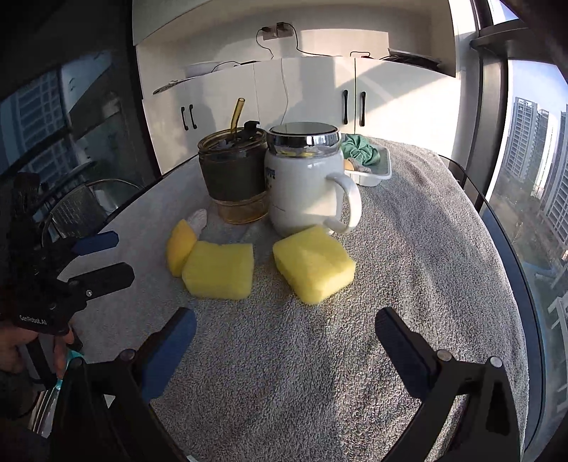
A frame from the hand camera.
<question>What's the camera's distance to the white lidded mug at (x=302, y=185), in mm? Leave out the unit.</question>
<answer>200</answer>
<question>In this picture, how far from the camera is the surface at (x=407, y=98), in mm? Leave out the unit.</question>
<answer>519</answer>
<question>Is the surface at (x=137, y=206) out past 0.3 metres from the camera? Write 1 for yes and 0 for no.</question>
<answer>1</answer>
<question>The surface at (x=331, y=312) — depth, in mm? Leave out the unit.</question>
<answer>177</answer>
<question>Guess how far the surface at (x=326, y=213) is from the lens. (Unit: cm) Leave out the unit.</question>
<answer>22.3</answer>
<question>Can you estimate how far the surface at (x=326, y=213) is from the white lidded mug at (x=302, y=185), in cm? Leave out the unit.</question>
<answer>4.1</answer>
